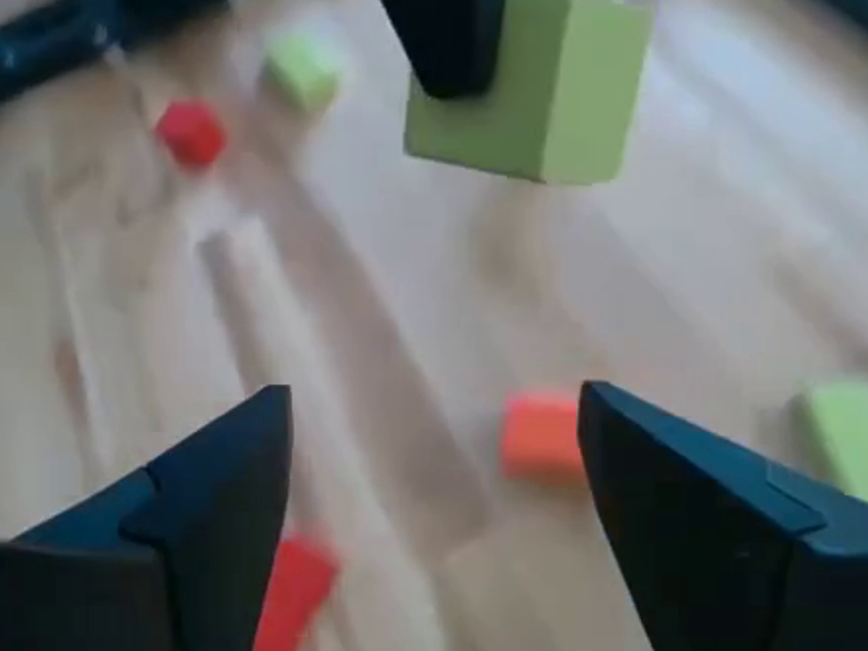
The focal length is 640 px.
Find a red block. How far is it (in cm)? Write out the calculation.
Pixel: (188, 127)
Edges: (169, 105), (214, 158)
Size in pixels = sqrt((214 - 169)^2 + (158 - 105)^2) = 70 px
Actual size ≈ 4.3 cm
Distance = focal length * actual size / size in pixels = 640 * 4.3 / 70 = 39.3 cm
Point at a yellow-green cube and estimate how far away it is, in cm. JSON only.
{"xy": [539, 131], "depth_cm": 11.6}
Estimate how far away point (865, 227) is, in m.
0.322
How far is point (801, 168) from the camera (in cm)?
34.4
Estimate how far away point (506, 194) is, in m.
0.374
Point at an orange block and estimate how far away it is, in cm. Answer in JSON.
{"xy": [539, 429], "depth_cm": 27.8}
